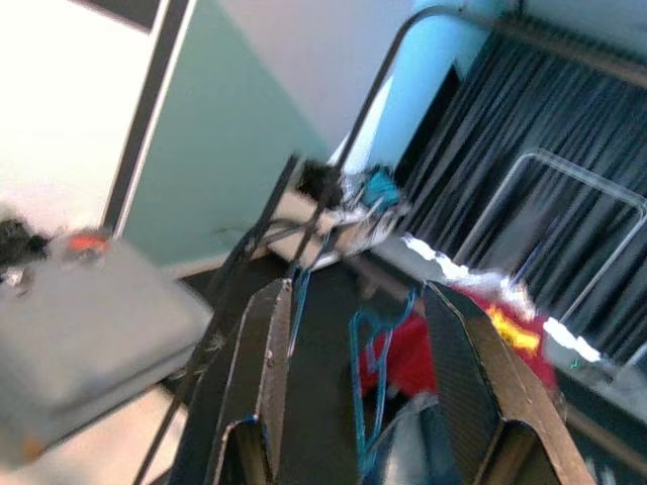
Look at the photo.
**How far into the scene is pixel (122, 144), counting from the camera?**
1371 mm

**Along the viewing direction, how far away is pixel (267, 309)?**
93 mm

**How far away from the viewer does pixel (505, 349) sit?**
82 mm

**Where along the depth axis is pixel (503, 387), counting from the camera?**
72 mm

**How far away from the viewer does pixel (51, 352) sit?**
931 mm

**Find the depth of pixel (155, 42).**
1261 mm

**Tell me how far into the scene pixel (432, 303) sits, measured from the camera.**
106 mm

**Distance of pixel (51, 352) relative to pixel (503, 387)?**
1112 mm

